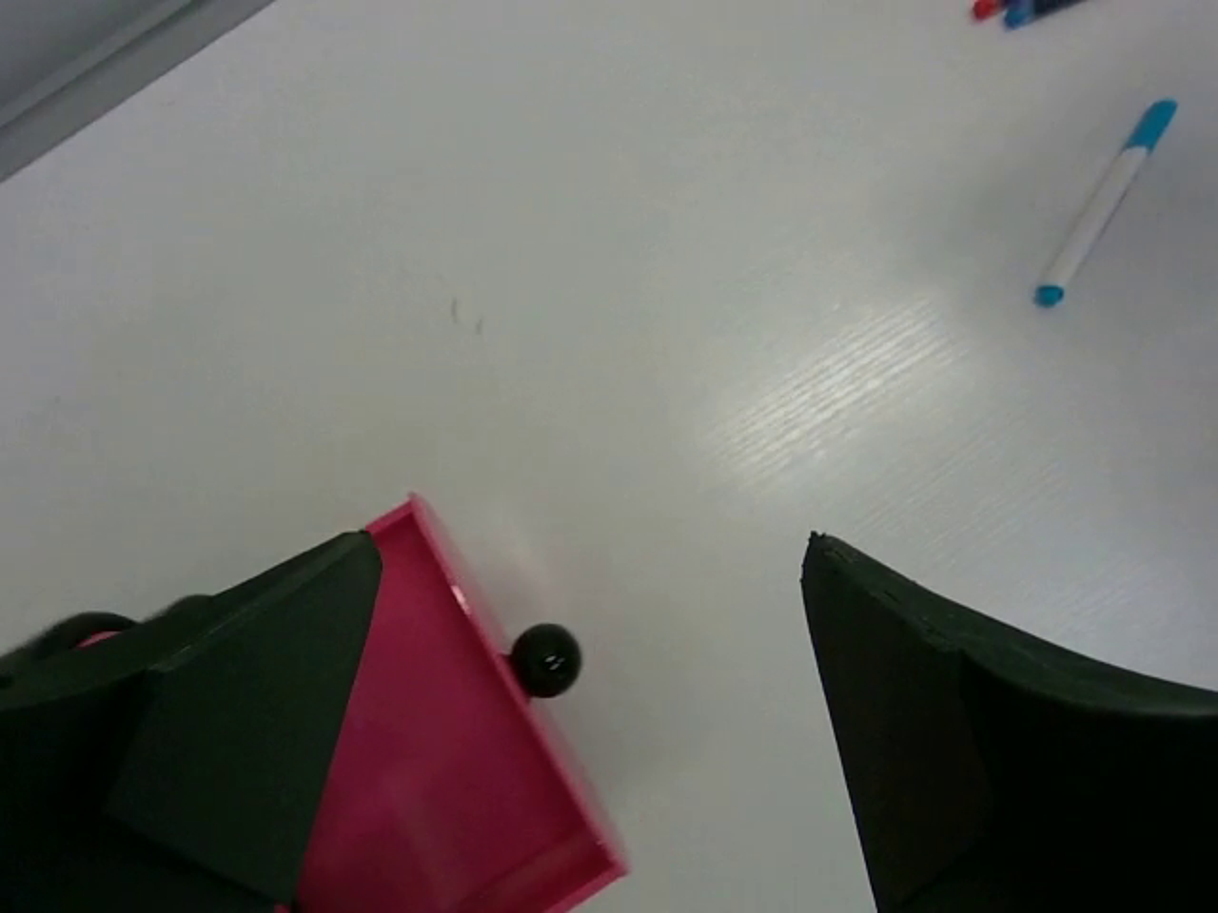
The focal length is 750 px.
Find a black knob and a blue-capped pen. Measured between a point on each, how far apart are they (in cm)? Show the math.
Black knob: pixel (547, 660), depth ≈ 30.2 cm
Blue-capped pen: pixel (1152, 124), depth ≈ 38.4 cm
Offset in the image plane ≈ 39.9 cm
Depth offset = 38.4 − 30.2 = 8.2 cm
Straight-line distance = √(offset in the image plane² + depth offset²) = √(39.9² + 8.2²) = 40.7 cm
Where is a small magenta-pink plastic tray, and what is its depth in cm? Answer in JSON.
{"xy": [459, 809], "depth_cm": 31.3}
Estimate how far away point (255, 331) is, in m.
0.412
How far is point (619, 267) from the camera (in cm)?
40.1
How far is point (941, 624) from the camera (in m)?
0.094
